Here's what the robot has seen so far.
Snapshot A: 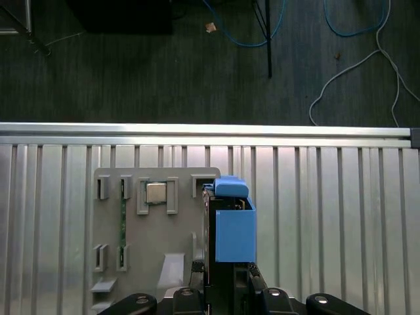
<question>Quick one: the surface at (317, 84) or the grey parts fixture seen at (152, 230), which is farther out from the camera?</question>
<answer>surface at (317, 84)</answer>
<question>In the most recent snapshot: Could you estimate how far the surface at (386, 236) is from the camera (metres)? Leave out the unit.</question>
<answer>0.458</answer>
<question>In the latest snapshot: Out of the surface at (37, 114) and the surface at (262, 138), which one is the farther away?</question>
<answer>surface at (37, 114)</answer>
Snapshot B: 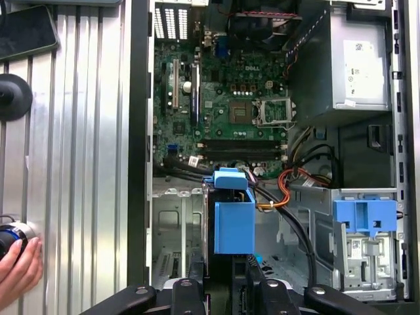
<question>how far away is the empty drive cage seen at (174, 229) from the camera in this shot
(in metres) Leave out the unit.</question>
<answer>0.462</answer>
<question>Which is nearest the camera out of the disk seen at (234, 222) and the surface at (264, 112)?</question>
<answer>disk seen at (234, 222)</answer>
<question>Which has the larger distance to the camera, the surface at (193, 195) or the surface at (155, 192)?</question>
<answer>surface at (193, 195)</answer>
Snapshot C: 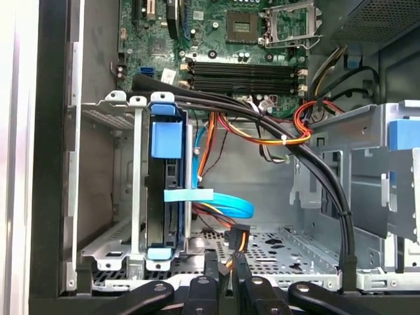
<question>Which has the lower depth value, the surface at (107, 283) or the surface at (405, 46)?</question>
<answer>surface at (107, 283)</answer>
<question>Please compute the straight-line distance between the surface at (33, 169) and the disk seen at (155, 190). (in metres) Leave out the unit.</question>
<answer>0.081</answer>
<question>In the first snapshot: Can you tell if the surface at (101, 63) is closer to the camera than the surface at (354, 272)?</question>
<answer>no</answer>
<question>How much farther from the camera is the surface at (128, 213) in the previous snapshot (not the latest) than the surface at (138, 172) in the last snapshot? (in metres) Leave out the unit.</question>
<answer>0.099</answer>
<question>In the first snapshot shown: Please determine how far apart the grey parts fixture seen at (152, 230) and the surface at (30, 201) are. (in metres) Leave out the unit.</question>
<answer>0.201</answer>
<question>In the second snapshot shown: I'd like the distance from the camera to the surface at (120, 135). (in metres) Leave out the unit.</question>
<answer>0.463</answer>
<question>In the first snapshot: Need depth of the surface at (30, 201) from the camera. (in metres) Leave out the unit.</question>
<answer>0.414</answer>
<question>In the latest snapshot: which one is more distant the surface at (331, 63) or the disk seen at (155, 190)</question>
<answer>surface at (331, 63)</answer>
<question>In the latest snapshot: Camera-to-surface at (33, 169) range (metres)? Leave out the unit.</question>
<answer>0.169</answer>
